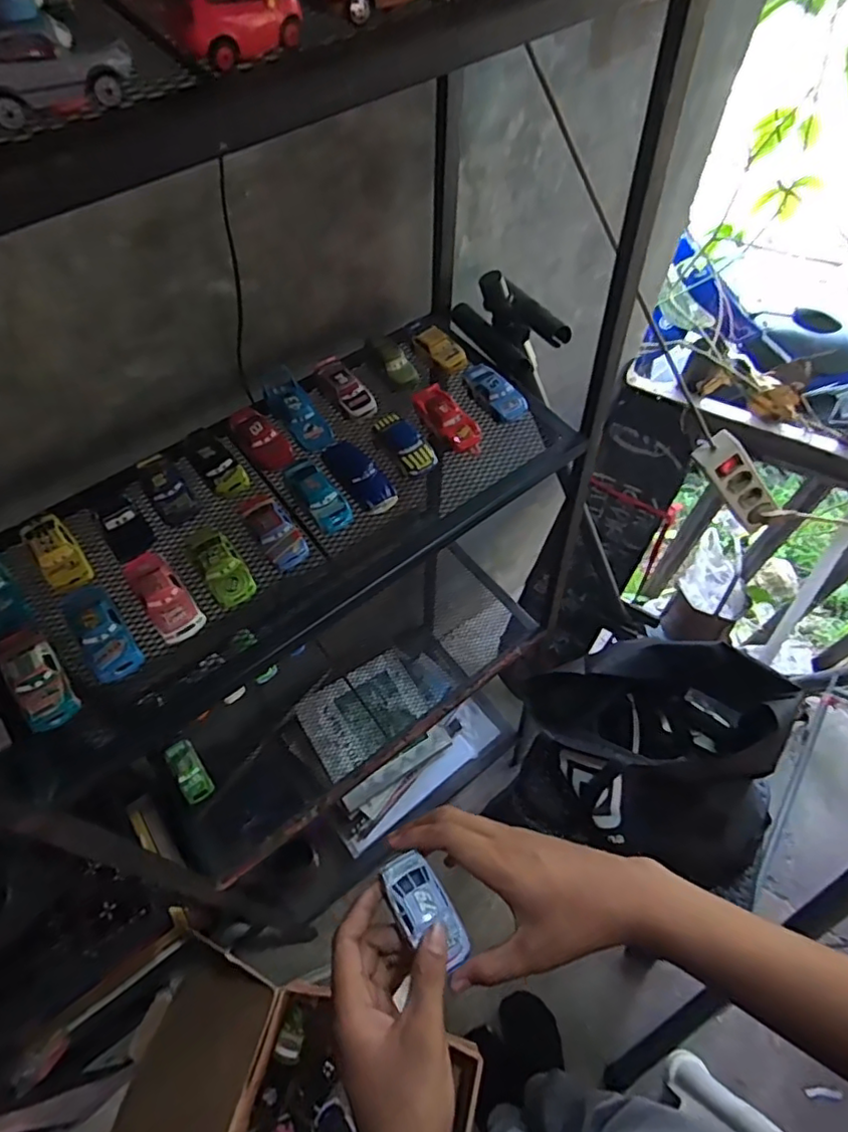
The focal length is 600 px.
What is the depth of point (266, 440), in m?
0.562
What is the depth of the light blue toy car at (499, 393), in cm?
60.3
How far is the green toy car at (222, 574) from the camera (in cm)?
50.4
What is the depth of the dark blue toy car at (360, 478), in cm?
55.7
